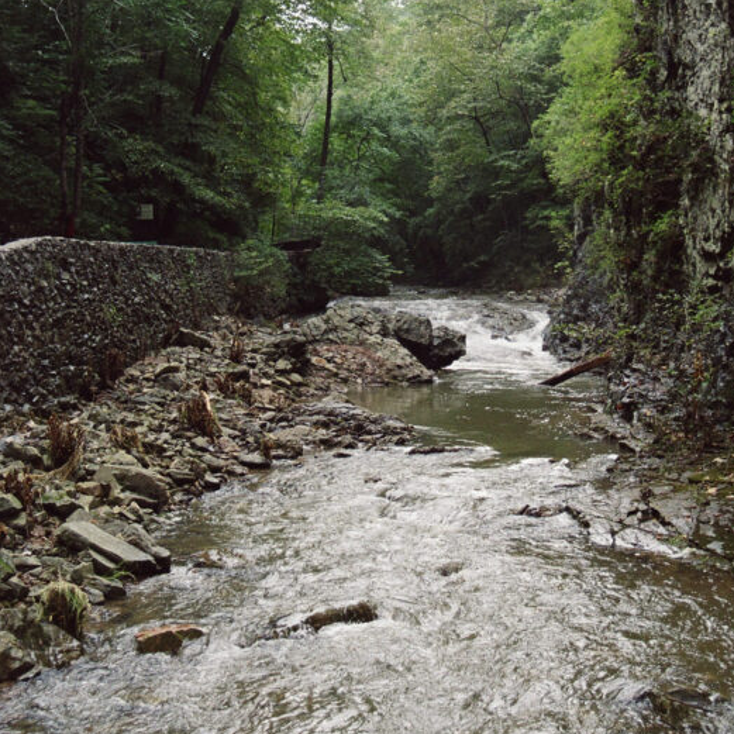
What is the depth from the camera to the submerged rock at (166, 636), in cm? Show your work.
Opposite edges: (135, 647), (205, 632)
Physical size across the line of sight: about 39.9 cm
Apparent size = sqrt((205 - 135)^2 + (647 - 632)^2) = 72 px
Focal length: about 730 px
Depth = focal length * physical size / apparent size = 730 * 39.9 / 72 = 404.5 cm
